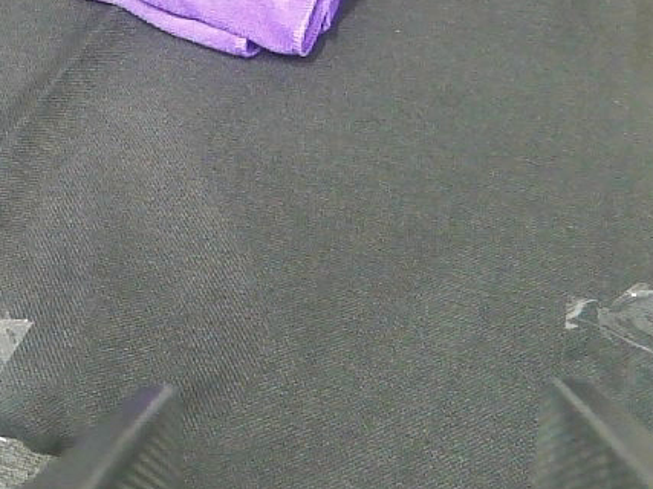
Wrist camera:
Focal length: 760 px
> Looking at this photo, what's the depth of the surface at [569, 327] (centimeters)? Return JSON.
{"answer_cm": 37.3}
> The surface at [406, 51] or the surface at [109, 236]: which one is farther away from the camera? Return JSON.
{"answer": "surface at [406, 51]"}
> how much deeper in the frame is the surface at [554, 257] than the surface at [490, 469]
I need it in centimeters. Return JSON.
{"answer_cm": 6.1}
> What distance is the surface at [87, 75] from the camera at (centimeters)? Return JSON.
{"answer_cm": 47.5}
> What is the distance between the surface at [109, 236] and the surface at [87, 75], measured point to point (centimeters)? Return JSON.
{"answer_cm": 12.4}
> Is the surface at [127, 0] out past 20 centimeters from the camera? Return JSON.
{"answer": true}
